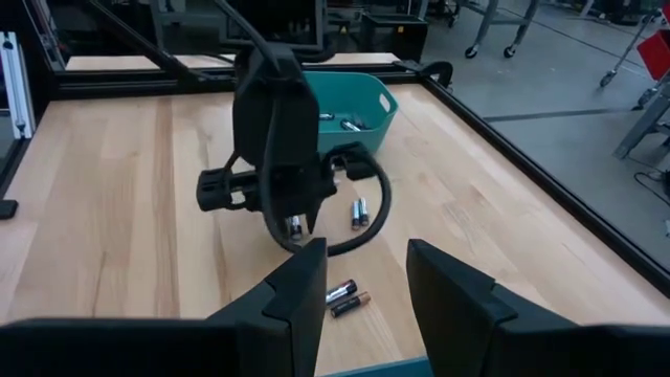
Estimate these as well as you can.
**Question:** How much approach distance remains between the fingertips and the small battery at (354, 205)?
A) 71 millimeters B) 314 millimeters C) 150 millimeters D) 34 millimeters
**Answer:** B

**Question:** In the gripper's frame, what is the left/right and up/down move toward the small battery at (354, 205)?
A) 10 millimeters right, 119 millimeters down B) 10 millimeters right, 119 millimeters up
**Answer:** A

